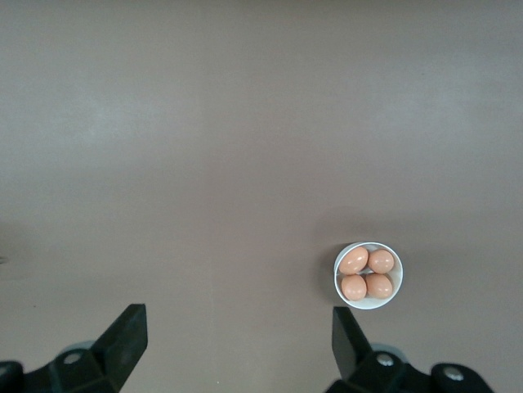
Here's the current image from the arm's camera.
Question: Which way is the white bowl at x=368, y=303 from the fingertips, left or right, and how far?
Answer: 194mm to the right.

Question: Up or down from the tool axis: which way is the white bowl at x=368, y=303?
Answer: Down.

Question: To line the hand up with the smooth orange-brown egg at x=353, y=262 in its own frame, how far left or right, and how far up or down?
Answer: 167mm to the right and 92mm down.

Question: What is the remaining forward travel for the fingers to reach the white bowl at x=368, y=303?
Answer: 360mm.

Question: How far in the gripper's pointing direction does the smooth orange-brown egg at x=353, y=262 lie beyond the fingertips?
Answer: 363mm.

